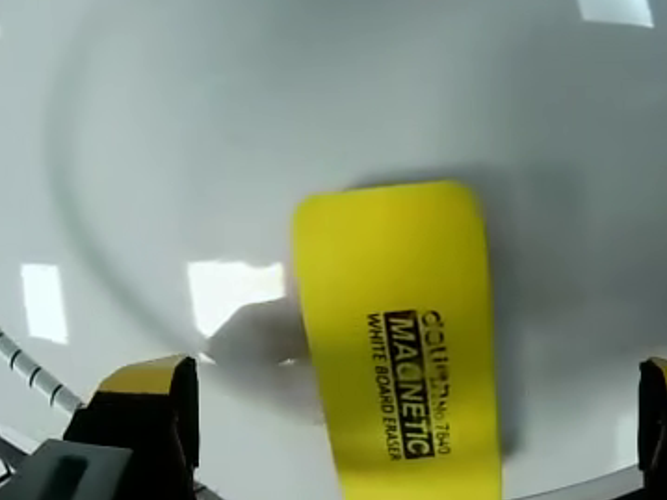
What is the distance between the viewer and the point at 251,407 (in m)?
0.14

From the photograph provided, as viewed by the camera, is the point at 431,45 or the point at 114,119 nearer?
the point at 431,45

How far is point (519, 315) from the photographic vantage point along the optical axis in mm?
118

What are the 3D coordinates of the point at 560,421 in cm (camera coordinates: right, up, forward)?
(7.9, -6.7, 11.8)

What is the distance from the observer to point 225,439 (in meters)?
0.14

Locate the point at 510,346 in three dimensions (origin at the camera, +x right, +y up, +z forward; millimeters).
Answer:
(57, -34, 119)

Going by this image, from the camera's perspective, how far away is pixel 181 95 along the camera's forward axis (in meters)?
0.13

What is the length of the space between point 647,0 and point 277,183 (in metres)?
0.17

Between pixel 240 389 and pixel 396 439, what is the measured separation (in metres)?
0.06

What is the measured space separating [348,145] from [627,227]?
0.334ft

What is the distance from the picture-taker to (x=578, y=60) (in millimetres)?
107

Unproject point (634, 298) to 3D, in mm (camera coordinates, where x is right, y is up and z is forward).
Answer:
(105, -21, 109)

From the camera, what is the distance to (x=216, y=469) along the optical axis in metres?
0.14

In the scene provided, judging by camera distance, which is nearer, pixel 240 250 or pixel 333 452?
pixel 333 452

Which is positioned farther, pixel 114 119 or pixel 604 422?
pixel 114 119

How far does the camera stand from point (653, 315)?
0.11 m

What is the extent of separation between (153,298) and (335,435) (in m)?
0.09

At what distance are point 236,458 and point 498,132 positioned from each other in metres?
0.16

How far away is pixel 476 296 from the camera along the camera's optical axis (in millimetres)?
95

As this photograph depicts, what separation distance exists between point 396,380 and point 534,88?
0.339ft

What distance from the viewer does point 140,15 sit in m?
0.14
